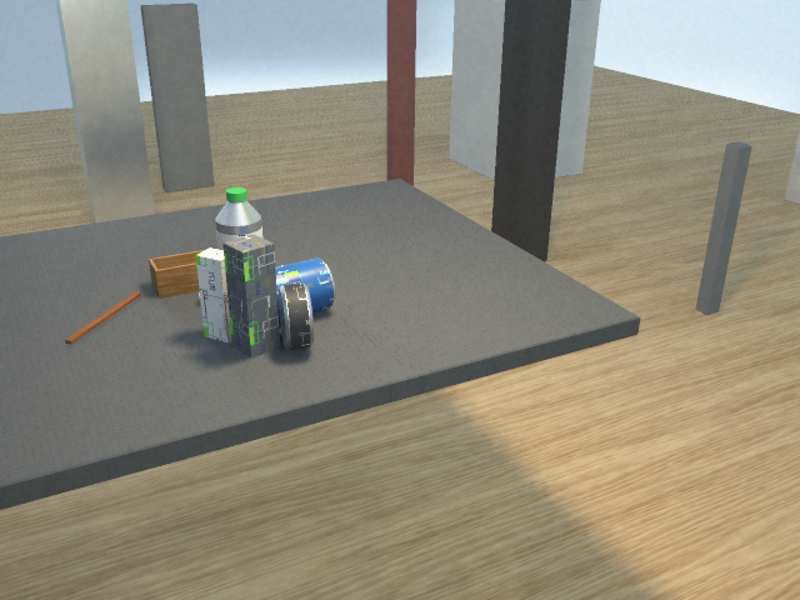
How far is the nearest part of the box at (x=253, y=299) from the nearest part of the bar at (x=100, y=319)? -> approx. 0.203 meters
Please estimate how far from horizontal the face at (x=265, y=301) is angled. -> approx. 90 degrees
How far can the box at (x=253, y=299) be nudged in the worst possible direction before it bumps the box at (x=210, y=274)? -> approx. 0.012 meters
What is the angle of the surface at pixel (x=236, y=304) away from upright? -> approx. 0 degrees
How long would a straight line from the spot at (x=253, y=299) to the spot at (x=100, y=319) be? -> approx. 0.260 meters
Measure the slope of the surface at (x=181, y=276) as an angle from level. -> approx. 90 degrees
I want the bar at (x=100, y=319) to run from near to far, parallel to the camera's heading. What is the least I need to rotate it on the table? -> approx. 17 degrees
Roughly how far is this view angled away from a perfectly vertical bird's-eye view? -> approx. 64 degrees
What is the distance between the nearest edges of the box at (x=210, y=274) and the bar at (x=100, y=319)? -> approx. 0.155 meters
